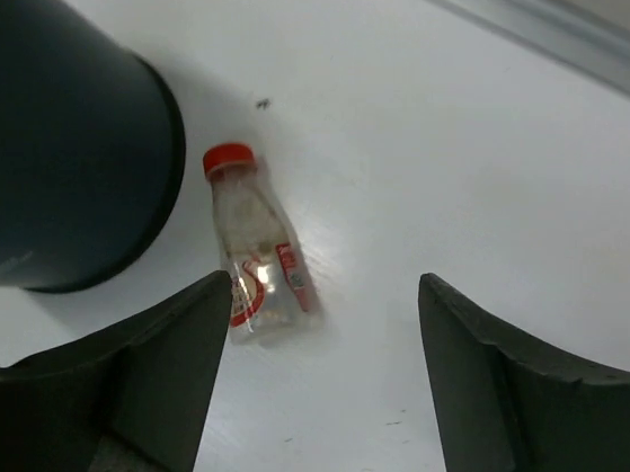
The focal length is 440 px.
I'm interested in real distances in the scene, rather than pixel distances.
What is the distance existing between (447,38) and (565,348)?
257 millimetres

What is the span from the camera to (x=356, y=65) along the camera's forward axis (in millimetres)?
367

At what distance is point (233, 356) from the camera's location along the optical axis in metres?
0.357

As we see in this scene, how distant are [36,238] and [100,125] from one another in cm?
8.3

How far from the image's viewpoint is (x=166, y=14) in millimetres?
416

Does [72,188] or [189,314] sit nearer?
[189,314]

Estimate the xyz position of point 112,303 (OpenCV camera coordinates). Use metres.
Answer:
(-0.172, 0.057, 0.386)

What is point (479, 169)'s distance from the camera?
0.334m

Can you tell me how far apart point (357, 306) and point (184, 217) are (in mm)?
165

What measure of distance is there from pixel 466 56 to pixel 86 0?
0.369 metres

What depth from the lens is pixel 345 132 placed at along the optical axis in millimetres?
362

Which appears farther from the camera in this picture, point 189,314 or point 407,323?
point 407,323

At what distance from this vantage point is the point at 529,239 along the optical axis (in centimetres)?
31.9

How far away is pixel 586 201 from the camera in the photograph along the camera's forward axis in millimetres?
314

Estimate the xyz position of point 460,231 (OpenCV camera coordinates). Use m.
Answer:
(0.111, -0.004, 0.331)

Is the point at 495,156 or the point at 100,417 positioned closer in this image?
the point at 100,417

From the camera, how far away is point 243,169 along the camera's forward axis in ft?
1.170
